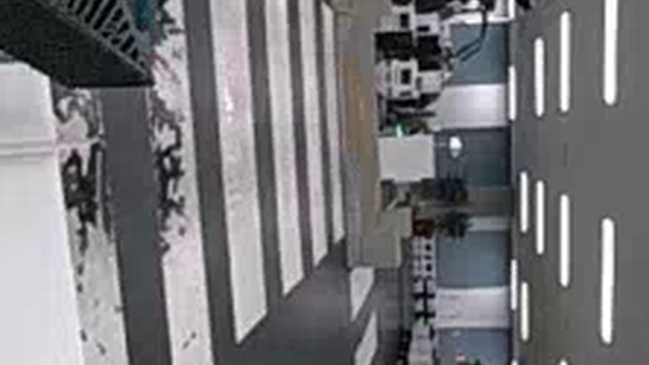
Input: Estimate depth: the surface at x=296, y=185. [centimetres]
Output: 463
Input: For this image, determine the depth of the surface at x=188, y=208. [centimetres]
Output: 275
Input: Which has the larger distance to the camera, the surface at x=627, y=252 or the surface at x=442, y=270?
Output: surface at x=442, y=270
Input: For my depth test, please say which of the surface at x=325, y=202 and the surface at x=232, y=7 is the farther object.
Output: surface at x=325, y=202
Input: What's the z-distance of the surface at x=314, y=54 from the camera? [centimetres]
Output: 544
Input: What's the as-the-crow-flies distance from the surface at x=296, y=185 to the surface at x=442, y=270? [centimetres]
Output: 1049
